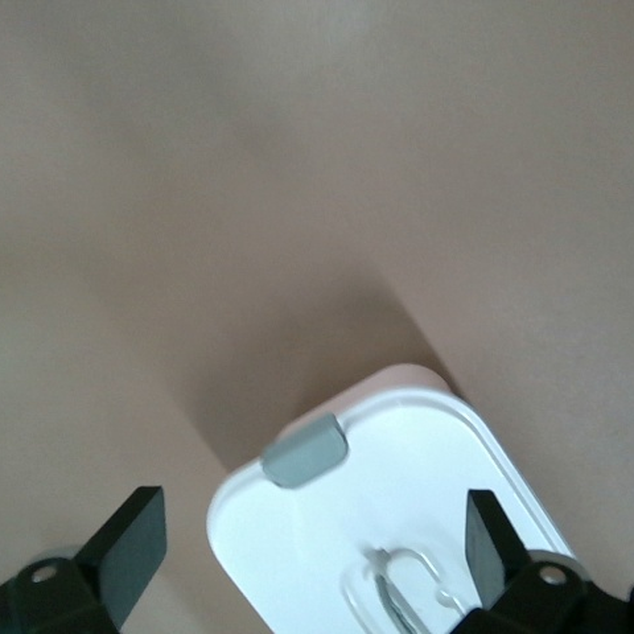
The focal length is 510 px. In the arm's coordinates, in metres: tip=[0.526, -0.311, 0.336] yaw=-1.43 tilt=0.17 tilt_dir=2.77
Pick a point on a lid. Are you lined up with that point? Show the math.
Lid: pixel (378, 522)
Spot straight below the gripper: (365, 307)
Error right in the image: about 0.014 m
Error up in the image: about -0.134 m
Image right, in the arm's axes = (cos(yaw), sin(yaw)) = (cos(-1.43), sin(-1.43)) = (0.140, -0.990)
Image up, in the arm's axes = (-sin(yaw), cos(yaw)) = (0.990, 0.140)
Move = error right * image right + error up * image up = 0.014 * (0.140, -0.990) + (-0.134) * (0.990, 0.140) = (-0.131, -0.033) m
Goal = tip + move = (0.526, -0.311) + (-0.131, -0.033) = (0.395, -0.344) m
Distance to move = sqrt((-0.131)^2 + (-0.033)^2) = 0.135 m
Lined up (within 0.02 m)? 0.135 >= 0.02, so no
